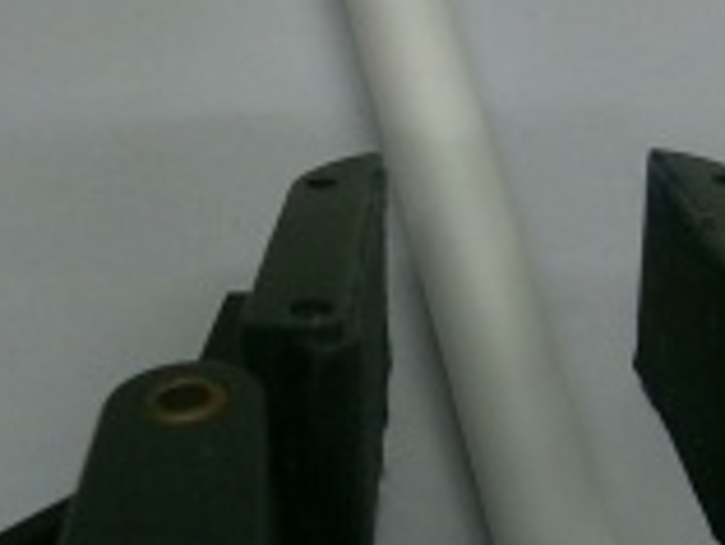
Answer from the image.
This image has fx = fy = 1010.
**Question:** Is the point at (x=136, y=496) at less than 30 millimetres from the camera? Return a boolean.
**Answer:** False

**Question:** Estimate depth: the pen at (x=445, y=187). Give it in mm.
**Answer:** Approx. 121 millimetres

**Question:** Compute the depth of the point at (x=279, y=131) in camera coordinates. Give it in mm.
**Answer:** Approx. 129 millimetres

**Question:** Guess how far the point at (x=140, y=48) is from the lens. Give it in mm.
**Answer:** Approx. 131 millimetres

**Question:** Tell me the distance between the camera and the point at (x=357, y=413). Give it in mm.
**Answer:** Approx. 74 millimetres

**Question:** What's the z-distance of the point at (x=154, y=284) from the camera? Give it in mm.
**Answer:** Approx. 124 millimetres

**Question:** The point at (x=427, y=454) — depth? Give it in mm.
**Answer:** Approx. 121 millimetres

